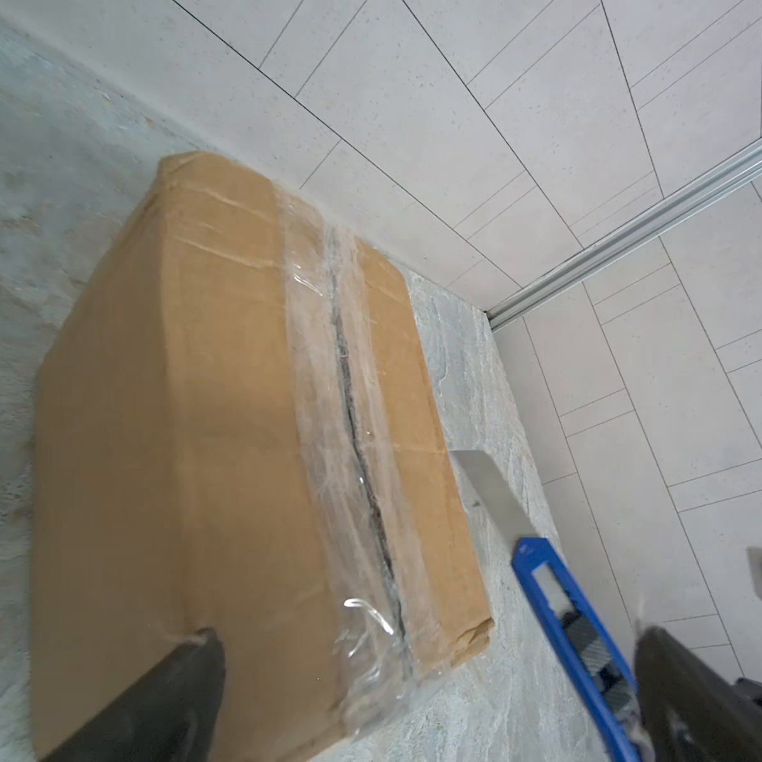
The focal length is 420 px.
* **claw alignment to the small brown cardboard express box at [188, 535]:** Left: 61 mm and up: 10 mm
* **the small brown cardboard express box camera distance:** 111 mm
